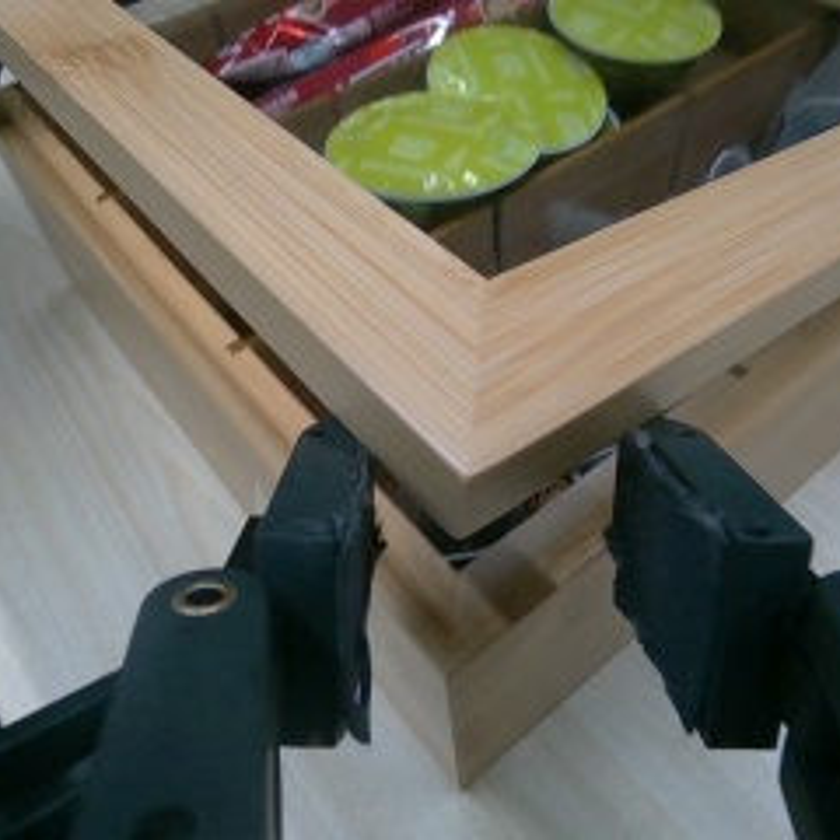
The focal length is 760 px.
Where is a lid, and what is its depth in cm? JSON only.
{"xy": [428, 148], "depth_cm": 18.2}
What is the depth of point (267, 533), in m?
0.069
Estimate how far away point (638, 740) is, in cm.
17.4
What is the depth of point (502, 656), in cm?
10.4
